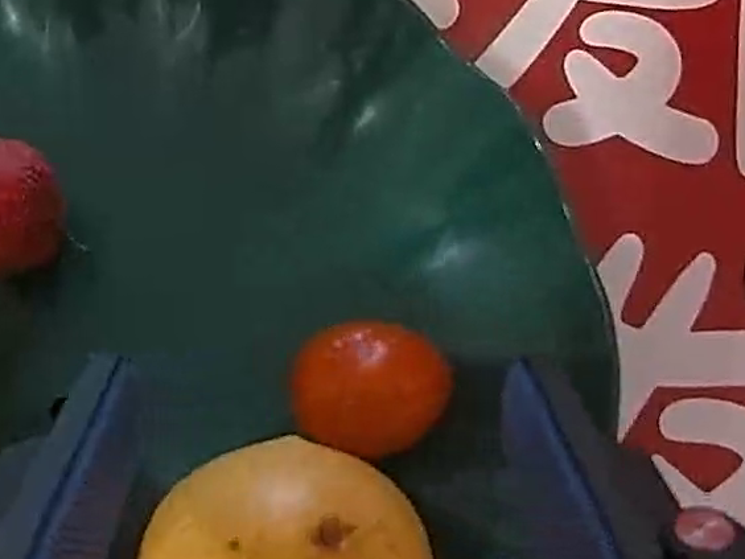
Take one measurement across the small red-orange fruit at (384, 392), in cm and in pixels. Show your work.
Physical span ≈ 3.1 cm
Opposite edges: (293, 361), (443, 413)
Span in pixels = √((443 - 293)² + (413 - 361)²) = 159 px
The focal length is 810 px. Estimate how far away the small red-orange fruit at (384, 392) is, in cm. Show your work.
Distance from the camera = focal length · physical span / span in pixels = 810 · 3.1 / 159 = 15.8 cm
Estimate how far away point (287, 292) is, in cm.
17.8
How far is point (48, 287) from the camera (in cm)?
18.9
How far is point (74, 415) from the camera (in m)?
0.102
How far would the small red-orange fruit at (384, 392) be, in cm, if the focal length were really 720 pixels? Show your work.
Distance from the camera = focal length · physical span / span in pixels = 720 · 3.1 / 159 = 14.0 cm
